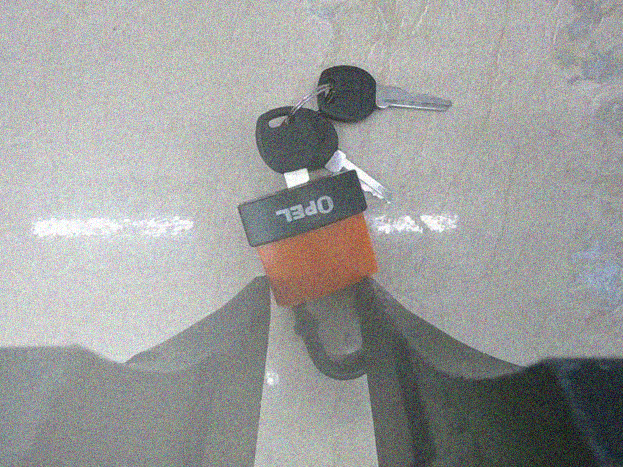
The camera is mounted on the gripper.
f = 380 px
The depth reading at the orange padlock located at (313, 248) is 0.142 meters.
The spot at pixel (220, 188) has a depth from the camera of 0.159 meters.
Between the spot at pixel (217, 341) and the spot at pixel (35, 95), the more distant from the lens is the spot at pixel (35, 95).
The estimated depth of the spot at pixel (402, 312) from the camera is 0.105 meters.
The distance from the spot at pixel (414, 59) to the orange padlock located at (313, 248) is 0.088 meters.
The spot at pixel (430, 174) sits 0.160 meters from the camera.
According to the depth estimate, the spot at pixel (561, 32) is 0.155 meters from the camera.
